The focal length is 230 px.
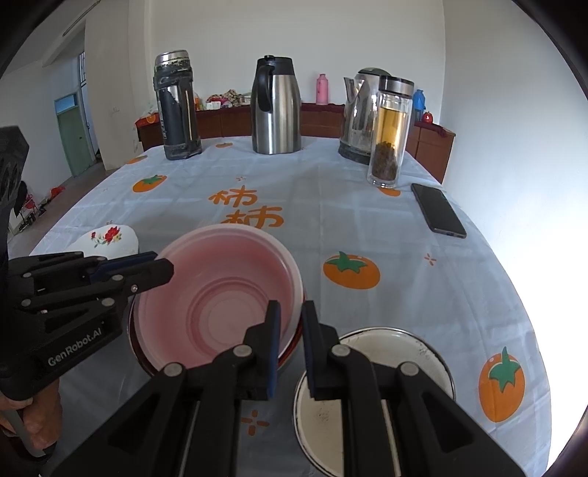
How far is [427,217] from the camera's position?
31.0cm

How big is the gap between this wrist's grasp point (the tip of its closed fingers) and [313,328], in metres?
0.037

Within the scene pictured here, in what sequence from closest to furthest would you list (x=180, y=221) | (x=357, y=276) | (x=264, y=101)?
1. (x=357, y=276)
2. (x=180, y=221)
3. (x=264, y=101)

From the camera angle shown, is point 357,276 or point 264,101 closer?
point 357,276

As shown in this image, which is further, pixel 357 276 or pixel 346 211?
pixel 346 211

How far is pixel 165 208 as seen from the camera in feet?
1.137

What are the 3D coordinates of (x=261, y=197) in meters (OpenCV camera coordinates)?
(-0.042, -0.086, 0.355)

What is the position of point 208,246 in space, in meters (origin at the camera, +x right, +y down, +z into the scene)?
(-0.062, -0.004, 0.169)

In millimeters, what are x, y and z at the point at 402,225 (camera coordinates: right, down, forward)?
(173, -39, 304)

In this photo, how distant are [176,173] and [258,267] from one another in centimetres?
43.5

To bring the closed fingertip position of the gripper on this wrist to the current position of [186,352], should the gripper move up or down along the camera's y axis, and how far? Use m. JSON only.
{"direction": "down", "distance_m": 0.039}

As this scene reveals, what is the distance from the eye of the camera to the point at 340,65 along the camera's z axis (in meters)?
1.711

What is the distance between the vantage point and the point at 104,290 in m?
0.088

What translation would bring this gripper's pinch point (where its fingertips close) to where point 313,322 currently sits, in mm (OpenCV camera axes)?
(11, -4, -30)

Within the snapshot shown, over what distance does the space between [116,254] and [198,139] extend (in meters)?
0.460

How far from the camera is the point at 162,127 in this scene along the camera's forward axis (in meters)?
0.491

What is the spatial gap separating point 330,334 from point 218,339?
10.4cm

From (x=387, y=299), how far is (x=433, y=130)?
2.337m

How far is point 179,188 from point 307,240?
0.291m

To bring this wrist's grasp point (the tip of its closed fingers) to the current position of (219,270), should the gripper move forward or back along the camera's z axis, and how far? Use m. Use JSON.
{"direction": "forward", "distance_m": 0.048}

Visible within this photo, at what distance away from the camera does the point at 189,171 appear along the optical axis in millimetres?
469

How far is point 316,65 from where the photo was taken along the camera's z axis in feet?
5.754

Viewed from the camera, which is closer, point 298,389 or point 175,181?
point 298,389

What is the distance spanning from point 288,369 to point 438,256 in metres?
0.238

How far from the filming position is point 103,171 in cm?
307.8

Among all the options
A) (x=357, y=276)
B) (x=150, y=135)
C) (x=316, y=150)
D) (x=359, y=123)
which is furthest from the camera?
(x=150, y=135)

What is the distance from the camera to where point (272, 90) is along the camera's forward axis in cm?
40.8
